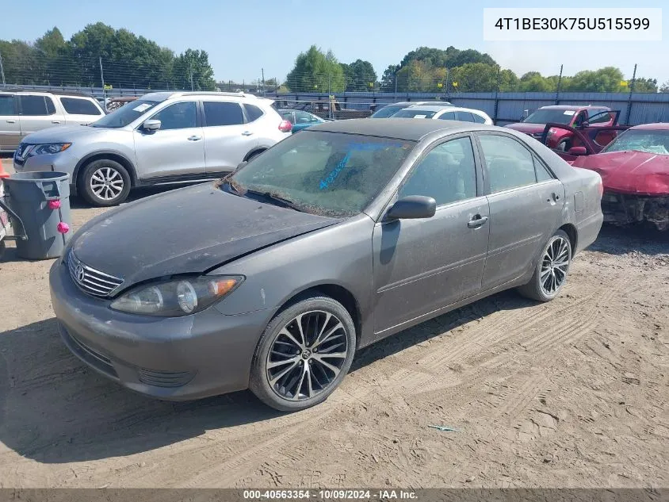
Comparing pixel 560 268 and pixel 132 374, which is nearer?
pixel 132 374

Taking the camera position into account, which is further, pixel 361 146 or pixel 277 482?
pixel 361 146

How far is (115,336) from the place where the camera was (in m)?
2.85

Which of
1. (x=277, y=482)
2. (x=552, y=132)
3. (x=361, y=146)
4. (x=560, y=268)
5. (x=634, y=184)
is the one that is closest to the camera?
(x=277, y=482)

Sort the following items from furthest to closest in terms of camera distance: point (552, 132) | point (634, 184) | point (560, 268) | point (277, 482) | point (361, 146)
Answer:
point (552, 132)
point (634, 184)
point (560, 268)
point (361, 146)
point (277, 482)

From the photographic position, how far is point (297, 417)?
3.27 meters

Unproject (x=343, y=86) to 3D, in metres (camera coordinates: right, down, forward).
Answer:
(0.66, -12.03, 39.44)

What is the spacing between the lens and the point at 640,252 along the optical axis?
6.92 m

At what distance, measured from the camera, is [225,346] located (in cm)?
289

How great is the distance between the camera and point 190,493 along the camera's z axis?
263 centimetres

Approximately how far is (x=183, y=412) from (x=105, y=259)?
1.03m

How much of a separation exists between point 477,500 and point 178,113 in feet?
26.1

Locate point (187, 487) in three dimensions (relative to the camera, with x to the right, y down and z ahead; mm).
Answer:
(-726, 1166, 2669)

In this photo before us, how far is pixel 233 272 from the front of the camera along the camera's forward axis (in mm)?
2927

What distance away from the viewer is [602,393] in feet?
12.0

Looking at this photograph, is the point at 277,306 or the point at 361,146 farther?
the point at 361,146

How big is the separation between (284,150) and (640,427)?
127 inches

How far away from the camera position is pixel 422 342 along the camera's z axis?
4286 mm

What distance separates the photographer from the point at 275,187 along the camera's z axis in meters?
4.04

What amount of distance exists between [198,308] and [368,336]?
1.25 metres

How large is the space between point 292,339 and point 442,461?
1070mm

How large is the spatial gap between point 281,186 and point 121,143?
535 cm

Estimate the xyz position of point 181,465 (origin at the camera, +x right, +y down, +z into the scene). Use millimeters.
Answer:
(-800, 1116, 2820)
